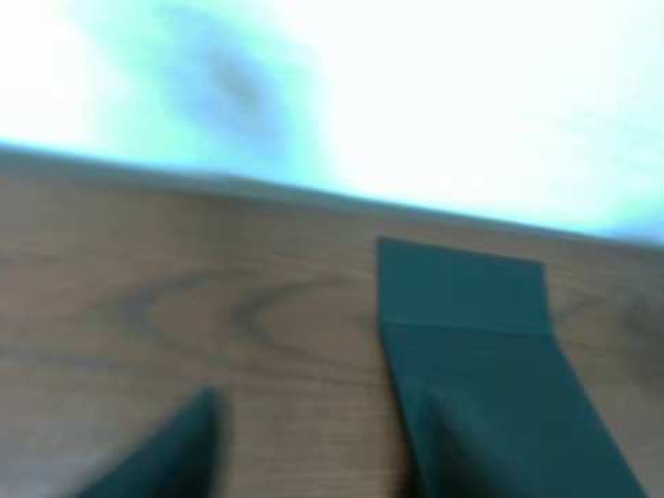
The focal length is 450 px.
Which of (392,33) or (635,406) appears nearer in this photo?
(392,33)

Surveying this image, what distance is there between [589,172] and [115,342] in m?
0.43

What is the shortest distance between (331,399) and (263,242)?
13.9 cm

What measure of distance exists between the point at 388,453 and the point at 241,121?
286 mm

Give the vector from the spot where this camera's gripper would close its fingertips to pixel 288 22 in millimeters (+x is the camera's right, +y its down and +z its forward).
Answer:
(-23, -166, 167)

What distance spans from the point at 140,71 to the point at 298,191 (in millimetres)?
164

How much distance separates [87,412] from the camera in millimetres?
293

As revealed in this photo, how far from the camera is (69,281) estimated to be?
1.026 ft

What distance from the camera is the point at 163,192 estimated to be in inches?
14.07

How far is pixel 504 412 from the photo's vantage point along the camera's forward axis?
0.38 metres

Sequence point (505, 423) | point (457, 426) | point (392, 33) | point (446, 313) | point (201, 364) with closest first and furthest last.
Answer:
point (457, 426) → point (392, 33) → point (201, 364) → point (505, 423) → point (446, 313)

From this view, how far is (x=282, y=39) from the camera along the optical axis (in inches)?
10.73

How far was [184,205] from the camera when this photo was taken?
1.184ft

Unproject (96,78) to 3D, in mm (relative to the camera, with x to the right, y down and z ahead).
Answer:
(-155, -112, 290)

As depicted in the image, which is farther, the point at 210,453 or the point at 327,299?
the point at 327,299

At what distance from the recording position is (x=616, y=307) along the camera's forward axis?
1.698 feet

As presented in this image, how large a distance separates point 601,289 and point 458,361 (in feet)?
0.77

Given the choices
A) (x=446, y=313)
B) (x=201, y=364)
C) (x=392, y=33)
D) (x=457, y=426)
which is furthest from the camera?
(x=446, y=313)

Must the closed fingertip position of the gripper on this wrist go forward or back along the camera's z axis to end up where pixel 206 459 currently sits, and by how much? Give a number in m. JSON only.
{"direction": "back", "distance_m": 0.019}

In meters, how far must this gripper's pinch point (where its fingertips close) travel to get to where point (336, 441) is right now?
0.28

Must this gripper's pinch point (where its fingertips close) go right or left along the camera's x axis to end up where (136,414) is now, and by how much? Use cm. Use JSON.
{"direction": "left", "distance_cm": 13.2}

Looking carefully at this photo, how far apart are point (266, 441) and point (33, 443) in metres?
0.15

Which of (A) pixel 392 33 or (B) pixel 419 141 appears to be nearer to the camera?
(A) pixel 392 33

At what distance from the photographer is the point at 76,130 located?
0.33 metres

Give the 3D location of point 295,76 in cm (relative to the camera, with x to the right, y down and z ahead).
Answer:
(-2.5, -11.5, 29.9)

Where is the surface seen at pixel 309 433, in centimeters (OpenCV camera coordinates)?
(-1.8, 14.2, 34.5)

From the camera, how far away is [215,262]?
0.36 metres
